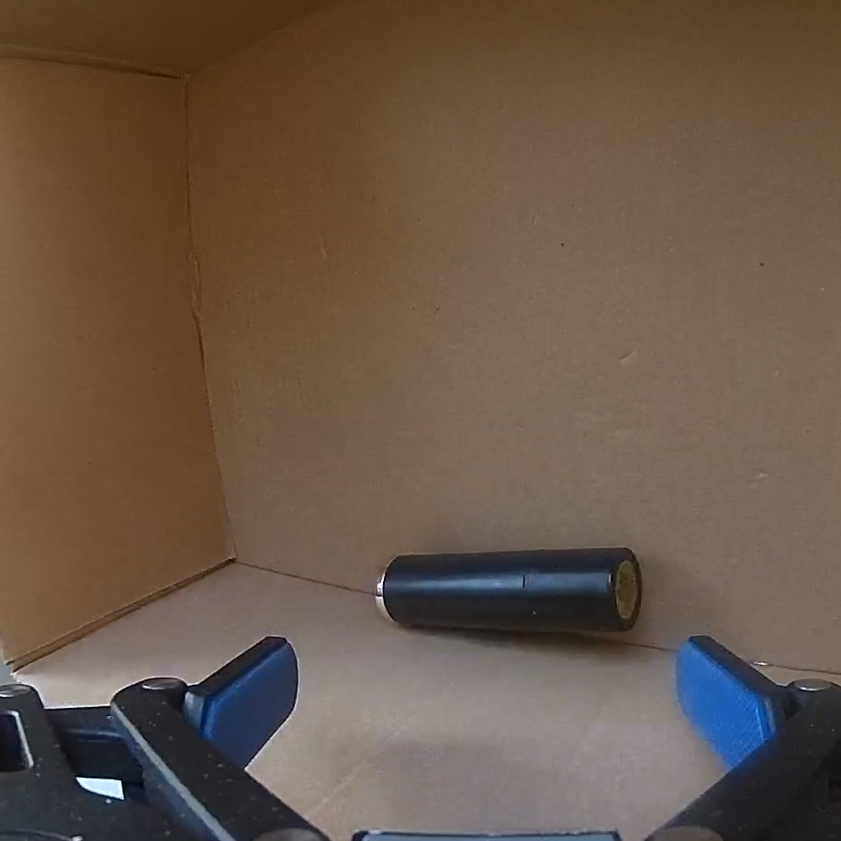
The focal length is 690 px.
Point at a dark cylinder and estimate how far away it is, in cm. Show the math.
Position in the image: (511, 588)
Opposite edges: (507, 552), (510, 630)
Apparent size = sqrt((510 - 507)**2 + (630 - 552)**2) = 78 px
Physical size ~ 2.0 cm
Distance = focal length * physical size / apparent size = 690 * 2.0 / 78 = 17.7 cm
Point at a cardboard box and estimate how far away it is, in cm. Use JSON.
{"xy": [705, 216], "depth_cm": 14.6}
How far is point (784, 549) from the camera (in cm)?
15.8
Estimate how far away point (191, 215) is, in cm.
22.5
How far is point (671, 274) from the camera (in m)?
0.154
